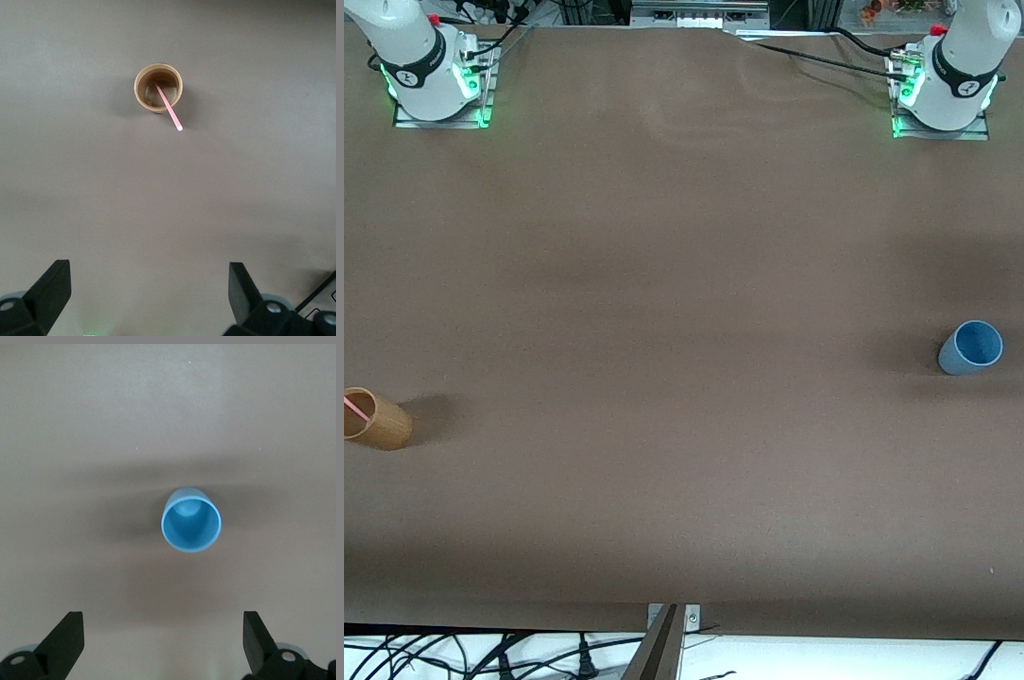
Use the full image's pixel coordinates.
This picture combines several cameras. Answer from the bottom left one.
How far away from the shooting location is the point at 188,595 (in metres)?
0.502

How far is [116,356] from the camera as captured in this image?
0.371 meters

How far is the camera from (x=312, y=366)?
14.61 inches

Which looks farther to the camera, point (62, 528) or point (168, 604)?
point (168, 604)

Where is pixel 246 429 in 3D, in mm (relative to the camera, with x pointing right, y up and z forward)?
(118, 124, 403)

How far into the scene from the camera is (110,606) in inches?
20.14

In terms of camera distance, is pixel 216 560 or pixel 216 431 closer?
pixel 216 431

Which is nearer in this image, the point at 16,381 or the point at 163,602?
the point at 16,381

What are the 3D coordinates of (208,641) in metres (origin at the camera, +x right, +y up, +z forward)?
(0.082, -0.262, 0.541)

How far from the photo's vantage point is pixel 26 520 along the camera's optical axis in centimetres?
45.3

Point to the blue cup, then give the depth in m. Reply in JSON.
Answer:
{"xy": [191, 520], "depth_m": 0.432}

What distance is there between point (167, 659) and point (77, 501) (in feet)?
1.219

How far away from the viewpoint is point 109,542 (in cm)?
46.8

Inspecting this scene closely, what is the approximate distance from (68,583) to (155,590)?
15.6 centimetres

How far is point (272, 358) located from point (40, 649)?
0.420 meters

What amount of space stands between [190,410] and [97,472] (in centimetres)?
16.9

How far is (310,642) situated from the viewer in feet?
1.786

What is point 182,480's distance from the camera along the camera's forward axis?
0.431 meters
